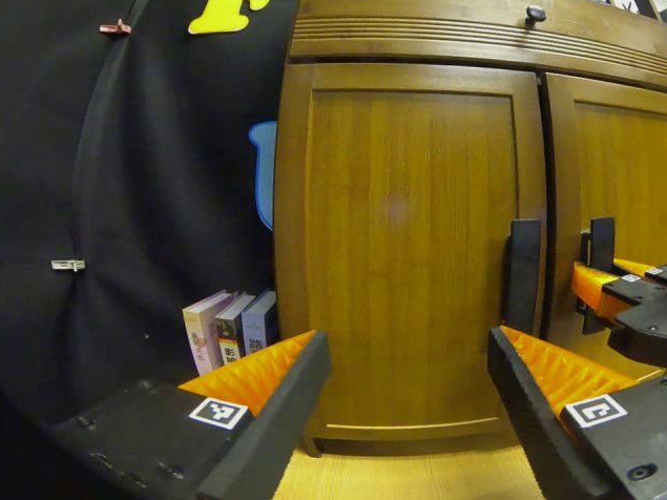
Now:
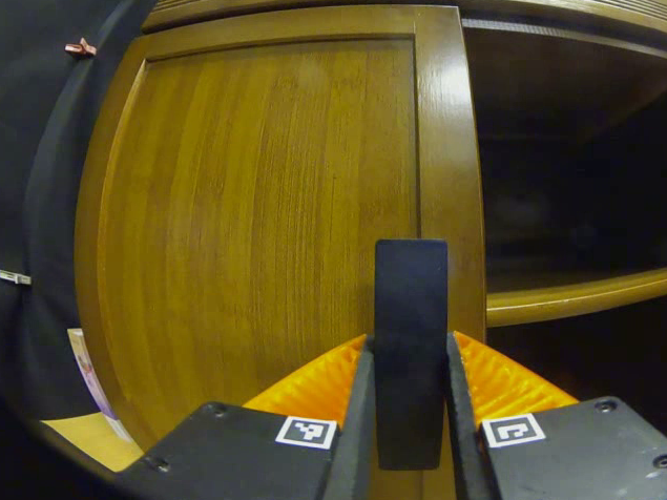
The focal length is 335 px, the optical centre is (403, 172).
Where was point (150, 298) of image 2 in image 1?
[354, 262]
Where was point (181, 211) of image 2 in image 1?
[378, 205]
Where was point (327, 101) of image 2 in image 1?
[467, 139]
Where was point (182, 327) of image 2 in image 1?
[379, 276]
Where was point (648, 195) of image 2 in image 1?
hidden
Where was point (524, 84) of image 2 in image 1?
hidden
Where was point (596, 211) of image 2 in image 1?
hidden
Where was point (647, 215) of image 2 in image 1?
hidden
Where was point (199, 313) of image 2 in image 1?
[393, 266]
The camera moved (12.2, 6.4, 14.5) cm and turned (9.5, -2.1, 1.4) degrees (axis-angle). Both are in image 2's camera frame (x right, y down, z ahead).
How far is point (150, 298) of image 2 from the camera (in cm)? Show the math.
In image 1: (354, 262)
Lens distortion: too large to triangulate
Depth: about 15.1 cm
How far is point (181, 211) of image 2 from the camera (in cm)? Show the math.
In image 1: (378, 205)
Lens distortion: too large to triangulate
Depth: about 16.9 cm
